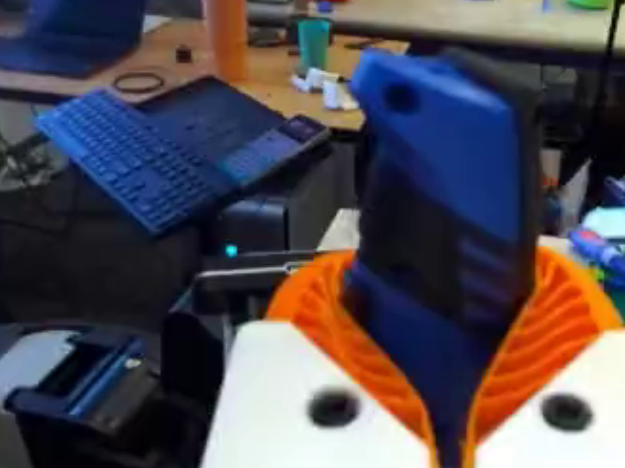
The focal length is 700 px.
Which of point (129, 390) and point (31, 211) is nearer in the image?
point (129, 390)

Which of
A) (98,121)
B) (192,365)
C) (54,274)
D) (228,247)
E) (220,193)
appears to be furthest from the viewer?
(54,274)

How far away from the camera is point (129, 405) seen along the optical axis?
380mm

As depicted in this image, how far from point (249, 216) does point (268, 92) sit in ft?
0.953

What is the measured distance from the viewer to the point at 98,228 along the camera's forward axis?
2.713 meters

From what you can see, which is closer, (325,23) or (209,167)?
(209,167)

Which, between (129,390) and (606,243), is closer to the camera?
(129,390)

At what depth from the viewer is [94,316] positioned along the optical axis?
227.3 centimetres

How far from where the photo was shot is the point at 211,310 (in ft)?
0.986

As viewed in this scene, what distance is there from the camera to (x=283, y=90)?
1613 millimetres

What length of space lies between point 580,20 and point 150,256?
1.671 metres

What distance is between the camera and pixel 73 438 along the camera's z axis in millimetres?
376

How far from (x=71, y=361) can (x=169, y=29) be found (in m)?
1.754

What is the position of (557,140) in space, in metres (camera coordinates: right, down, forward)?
(0.989, -0.381, 2.717)

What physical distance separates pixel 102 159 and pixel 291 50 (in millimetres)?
879

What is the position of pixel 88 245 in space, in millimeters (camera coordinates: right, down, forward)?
(-768, 38, 2615)

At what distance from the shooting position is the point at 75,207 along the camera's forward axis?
9.321 ft

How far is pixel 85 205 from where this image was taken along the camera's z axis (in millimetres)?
2853

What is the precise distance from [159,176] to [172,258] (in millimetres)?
1514

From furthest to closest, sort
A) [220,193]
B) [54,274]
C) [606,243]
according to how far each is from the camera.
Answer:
1. [54,274]
2. [220,193]
3. [606,243]

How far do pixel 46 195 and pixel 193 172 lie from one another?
2.082 metres

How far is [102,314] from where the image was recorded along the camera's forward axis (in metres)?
2.280

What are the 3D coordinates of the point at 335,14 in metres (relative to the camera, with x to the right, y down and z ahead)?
(0.076, -0.706, 2.244)
